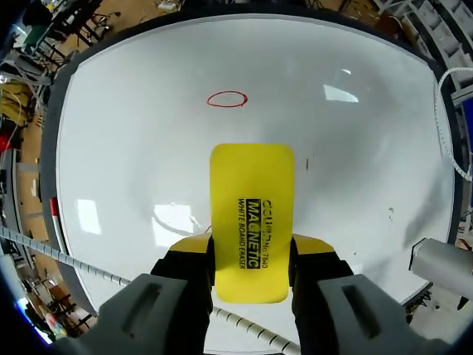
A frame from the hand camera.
**Question:** Looking at the picture, what's the actual width of the yellow eraser at pixel column 252, row 175? In m, please. Roughly is fine. Digits only.
**Answer:** 0.04

**Question:** At what distance from the camera does the yellow eraser at pixel column 252, row 175 appear? In m, please. Roughly is fine. Digits only.
**Answer:** 0.09

